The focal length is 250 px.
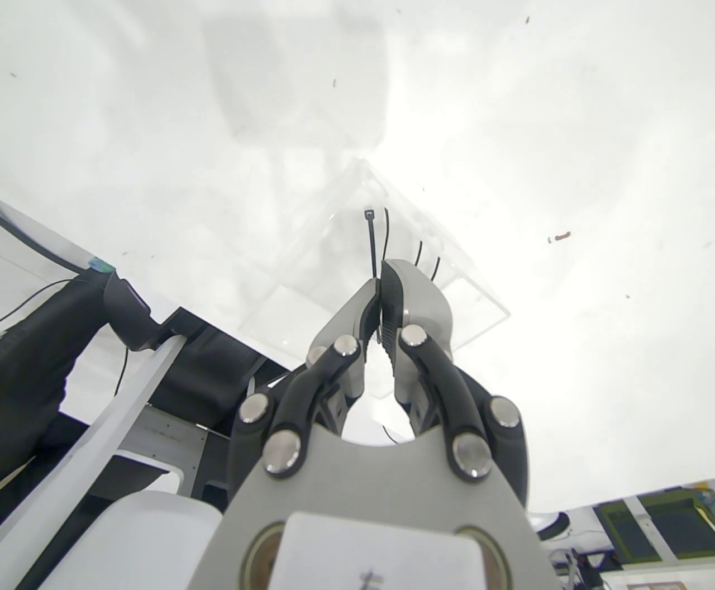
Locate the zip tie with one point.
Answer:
[371, 239]

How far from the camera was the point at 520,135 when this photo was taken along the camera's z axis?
0.114m

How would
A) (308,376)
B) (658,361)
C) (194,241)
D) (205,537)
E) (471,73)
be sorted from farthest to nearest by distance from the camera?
(205,537) → (658,361) → (194,241) → (471,73) → (308,376)

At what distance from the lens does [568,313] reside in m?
0.176

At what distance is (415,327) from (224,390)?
678 millimetres

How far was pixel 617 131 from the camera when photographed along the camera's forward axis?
0.375 ft

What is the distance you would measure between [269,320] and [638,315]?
0.261m

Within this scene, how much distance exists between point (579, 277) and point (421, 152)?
0.130m

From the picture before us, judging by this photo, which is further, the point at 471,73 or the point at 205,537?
the point at 205,537

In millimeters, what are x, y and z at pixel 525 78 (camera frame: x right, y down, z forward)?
(60, -82, 103)

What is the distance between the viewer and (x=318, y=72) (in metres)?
0.101

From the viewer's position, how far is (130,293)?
21.82 inches

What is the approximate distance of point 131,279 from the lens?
15.1cm

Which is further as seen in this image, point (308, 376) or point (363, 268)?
point (363, 268)

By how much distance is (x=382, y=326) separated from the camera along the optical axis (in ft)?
0.387

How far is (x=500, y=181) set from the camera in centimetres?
12.5

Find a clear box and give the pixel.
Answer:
(303, 280)

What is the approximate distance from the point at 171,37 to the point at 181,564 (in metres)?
0.464

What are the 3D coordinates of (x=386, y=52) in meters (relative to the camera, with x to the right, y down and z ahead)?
(0.003, -0.088, 0.098)
